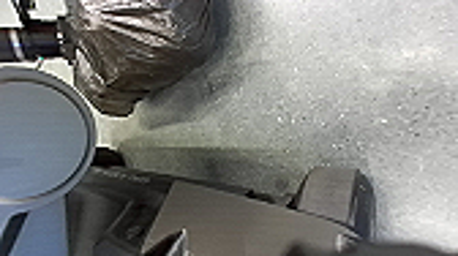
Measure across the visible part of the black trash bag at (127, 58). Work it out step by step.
True size ≈ 20.9 cm
Edges: (74, 58), (205, 58)
Size in pixels = 205 − 74 = 131 px
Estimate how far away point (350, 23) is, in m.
0.316
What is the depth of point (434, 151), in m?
0.288
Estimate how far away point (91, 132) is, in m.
0.296
